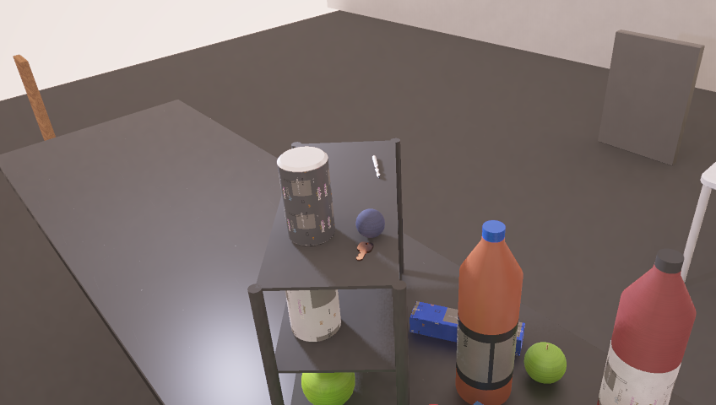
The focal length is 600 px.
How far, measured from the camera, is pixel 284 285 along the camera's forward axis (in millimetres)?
742

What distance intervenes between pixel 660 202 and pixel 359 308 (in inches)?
87.33

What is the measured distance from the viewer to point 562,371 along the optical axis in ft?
3.06

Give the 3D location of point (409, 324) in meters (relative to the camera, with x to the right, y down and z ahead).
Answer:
(0.093, 0.218, 1.067)

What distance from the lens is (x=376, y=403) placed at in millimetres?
941

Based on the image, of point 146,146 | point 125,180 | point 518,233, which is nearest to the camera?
point 125,180

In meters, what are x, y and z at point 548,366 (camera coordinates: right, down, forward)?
(0.295, 0.255, 0.926)

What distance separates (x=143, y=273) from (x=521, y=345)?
0.79 m

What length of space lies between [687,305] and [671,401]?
267 millimetres

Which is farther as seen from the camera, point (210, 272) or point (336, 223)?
point (210, 272)

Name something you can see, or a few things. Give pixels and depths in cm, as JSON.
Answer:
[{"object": "can", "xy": [306, 196], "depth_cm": 76.3}, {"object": "bottle", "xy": [488, 319], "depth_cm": 83.1}, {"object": "ball", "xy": [370, 223], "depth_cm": 79.2}]

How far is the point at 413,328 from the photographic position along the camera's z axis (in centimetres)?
106.9

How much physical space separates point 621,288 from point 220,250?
1557mm

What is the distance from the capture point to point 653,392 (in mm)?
789

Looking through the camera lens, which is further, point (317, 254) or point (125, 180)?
point (125, 180)

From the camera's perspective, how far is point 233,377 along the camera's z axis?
101.2cm

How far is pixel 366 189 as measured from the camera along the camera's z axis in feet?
3.05

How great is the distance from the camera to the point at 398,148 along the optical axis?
107.2 cm
